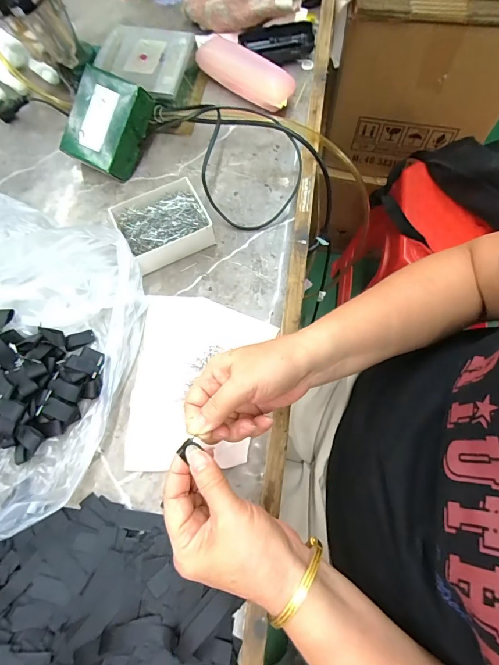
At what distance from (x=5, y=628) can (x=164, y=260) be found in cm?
36.0

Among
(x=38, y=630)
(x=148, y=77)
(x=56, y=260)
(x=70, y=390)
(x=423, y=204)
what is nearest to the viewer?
(x=38, y=630)

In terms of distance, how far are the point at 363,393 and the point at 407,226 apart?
0.373 m

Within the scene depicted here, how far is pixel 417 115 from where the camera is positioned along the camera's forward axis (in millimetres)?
682

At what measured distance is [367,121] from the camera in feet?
2.337

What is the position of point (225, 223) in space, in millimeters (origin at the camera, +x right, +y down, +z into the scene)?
(-30, -137, 445)

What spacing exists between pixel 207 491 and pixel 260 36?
2.038 feet

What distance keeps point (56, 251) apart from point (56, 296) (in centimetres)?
5.3

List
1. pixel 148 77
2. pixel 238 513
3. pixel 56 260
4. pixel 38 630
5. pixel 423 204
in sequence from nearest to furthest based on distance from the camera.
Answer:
pixel 238 513
pixel 38 630
pixel 56 260
pixel 148 77
pixel 423 204

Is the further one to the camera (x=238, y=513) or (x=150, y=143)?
(x=150, y=143)

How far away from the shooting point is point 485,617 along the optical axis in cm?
18.5

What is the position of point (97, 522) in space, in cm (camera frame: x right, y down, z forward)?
(-14.2, 17.8, 33.0)

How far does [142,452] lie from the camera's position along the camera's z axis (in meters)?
0.350

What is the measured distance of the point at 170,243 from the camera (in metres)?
0.393

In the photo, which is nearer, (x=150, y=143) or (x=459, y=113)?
(x=150, y=143)

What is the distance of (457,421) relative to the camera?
244 millimetres

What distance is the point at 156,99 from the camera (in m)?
0.460

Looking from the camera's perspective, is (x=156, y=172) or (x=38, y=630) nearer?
(x=38, y=630)

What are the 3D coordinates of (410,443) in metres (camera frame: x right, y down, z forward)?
(0.128, 0.088, 0.280)

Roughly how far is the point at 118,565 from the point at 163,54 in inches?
23.78

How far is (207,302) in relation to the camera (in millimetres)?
406

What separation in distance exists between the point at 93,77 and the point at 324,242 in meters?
0.359

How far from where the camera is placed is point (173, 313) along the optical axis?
408mm
